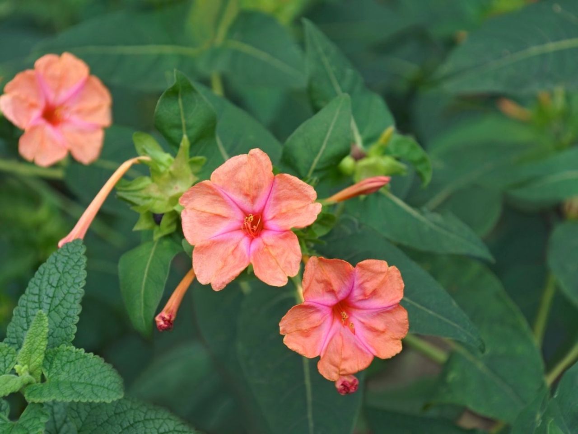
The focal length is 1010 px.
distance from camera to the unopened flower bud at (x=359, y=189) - 21.0 cm
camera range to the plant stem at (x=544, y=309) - 29.1 cm
